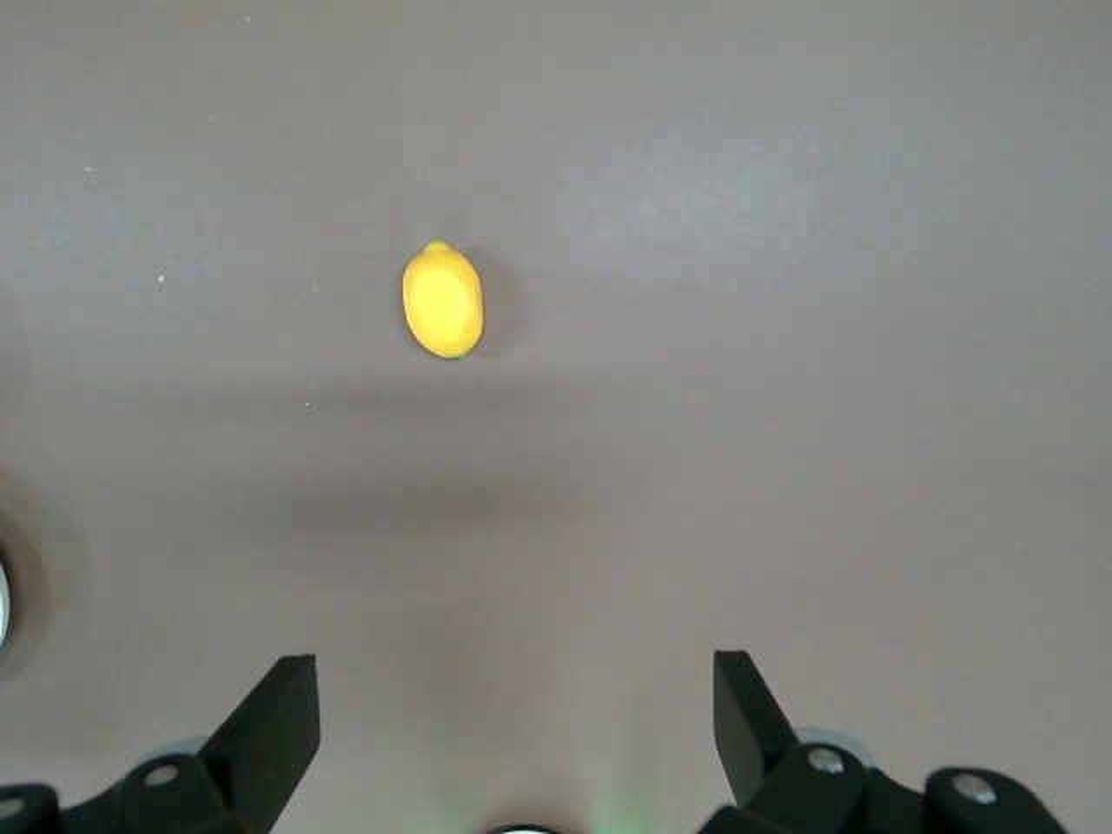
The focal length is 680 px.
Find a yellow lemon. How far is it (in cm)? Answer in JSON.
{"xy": [442, 294], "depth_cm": 50.6}
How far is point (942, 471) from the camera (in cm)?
58.0
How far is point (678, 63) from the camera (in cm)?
52.1
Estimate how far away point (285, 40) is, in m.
0.526
